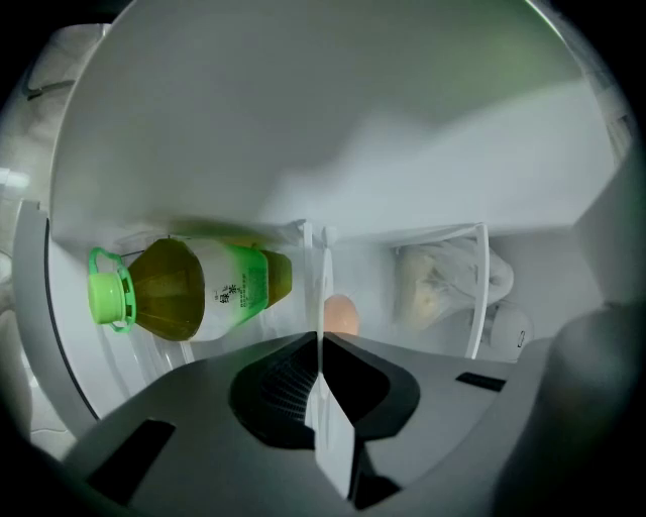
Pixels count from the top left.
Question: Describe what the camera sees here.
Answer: A wide-angle view looks into a white storage area with clear dividers. A bottle of yellowish-brown liquid lies on the left, with a light brown rounded object near the middle and a pale plastic bag on the right. The dark and grey parts of a gripper fill the bottom of the view.

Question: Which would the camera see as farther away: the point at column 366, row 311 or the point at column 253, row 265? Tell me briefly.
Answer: It would be the point at column 366, row 311.

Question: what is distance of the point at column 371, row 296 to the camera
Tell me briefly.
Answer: The point at column 371, row 296 sits about 411 mm away.

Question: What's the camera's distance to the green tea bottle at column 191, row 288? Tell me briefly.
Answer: Looks like 85 mm.

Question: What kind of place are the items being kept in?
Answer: They are in what looks like the white shelf compartments of a refrigerator door.

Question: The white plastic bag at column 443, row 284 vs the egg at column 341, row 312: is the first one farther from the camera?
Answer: Yes

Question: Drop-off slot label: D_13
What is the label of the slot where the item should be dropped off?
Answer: The item should go to the slot labelled D_13.

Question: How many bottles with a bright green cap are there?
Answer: One

